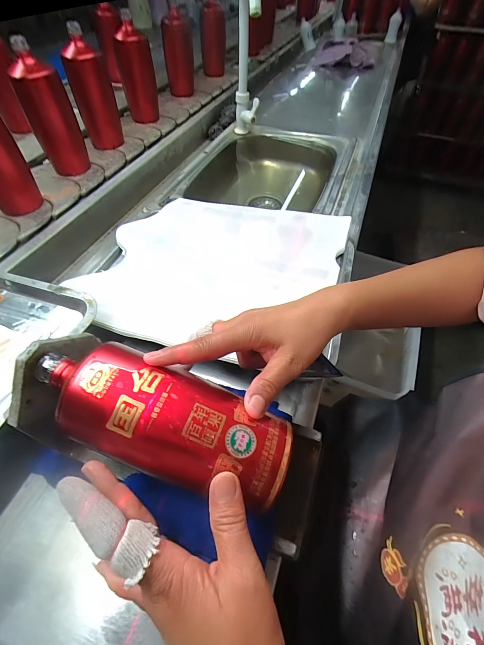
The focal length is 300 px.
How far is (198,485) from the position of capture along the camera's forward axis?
21.8cm

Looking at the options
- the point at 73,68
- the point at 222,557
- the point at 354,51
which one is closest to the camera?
the point at 222,557

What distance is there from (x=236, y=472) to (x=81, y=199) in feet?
1.982

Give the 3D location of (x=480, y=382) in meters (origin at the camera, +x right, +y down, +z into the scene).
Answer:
(0.156, 0.039, 0.197)

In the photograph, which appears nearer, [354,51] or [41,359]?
[41,359]

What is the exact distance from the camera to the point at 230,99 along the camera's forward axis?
2.995 ft

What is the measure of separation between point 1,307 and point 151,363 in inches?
11.50

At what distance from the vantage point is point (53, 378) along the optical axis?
0.243 m

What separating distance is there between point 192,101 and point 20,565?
1197 millimetres

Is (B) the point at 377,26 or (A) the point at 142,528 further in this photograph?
(B) the point at 377,26

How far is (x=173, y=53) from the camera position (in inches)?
35.51

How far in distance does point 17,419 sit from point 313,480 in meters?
0.260

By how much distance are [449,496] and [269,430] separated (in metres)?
0.125

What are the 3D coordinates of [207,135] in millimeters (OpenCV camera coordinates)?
(-106, -573, 924)

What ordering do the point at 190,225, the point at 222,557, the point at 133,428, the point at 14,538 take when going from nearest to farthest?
the point at 222,557
the point at 133,428
the point at 14,538
the point at 190,225

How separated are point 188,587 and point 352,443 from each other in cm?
26.3

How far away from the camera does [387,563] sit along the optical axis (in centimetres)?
21.3

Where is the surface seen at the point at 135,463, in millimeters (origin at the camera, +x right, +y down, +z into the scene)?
(-76, 101, 216)

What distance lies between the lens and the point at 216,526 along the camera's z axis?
182 millimetres

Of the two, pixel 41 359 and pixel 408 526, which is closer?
pixel 408 526

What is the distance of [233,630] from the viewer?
15.3cm

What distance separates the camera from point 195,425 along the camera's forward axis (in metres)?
0.211

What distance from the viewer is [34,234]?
20.18 inches
